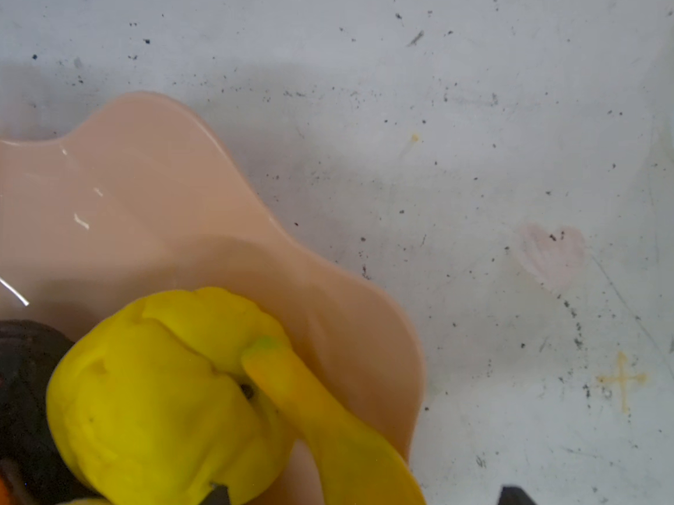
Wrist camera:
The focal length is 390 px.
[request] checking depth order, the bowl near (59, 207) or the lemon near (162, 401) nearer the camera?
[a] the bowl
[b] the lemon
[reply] [b] the lemon
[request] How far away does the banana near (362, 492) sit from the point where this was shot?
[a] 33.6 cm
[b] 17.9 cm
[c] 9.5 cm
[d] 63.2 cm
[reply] [c] 9.5 cm
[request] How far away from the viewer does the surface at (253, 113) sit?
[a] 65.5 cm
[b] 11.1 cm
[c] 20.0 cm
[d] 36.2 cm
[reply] [c] 20.0 cm
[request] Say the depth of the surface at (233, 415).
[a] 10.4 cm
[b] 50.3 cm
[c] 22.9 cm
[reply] [a] 10.4 cm
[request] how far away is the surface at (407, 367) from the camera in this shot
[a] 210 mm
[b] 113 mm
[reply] [b] 113 mm
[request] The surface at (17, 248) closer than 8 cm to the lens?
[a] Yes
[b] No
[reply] [b] No
